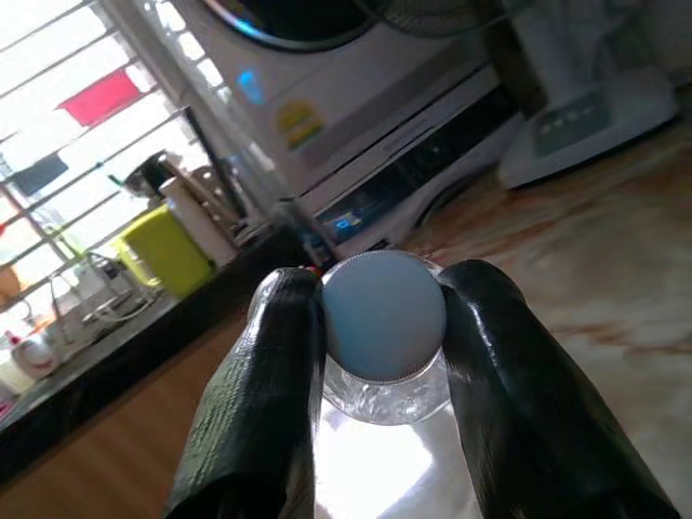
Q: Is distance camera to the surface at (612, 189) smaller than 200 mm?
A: no
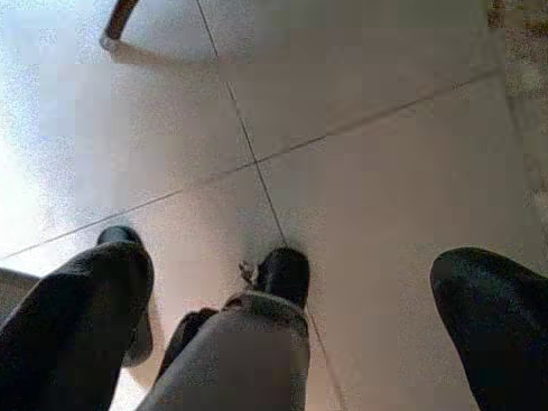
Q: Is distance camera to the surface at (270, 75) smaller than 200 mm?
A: no
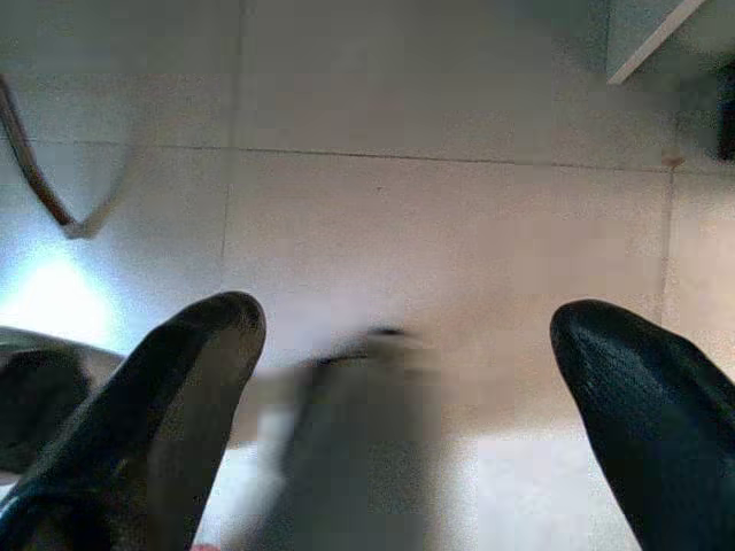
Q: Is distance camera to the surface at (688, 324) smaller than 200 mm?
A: no
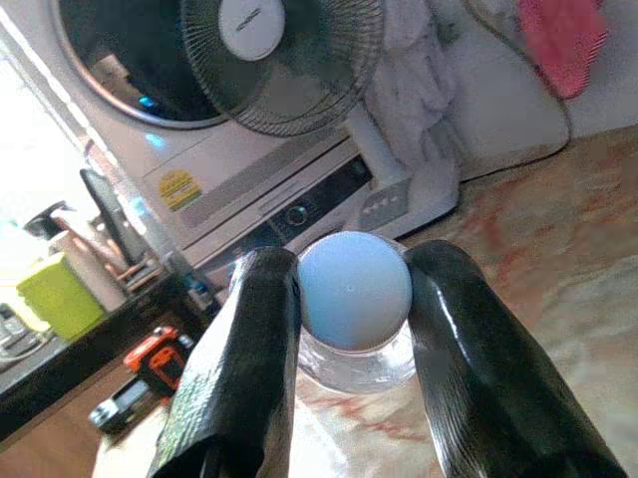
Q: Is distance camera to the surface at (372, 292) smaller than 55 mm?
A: no
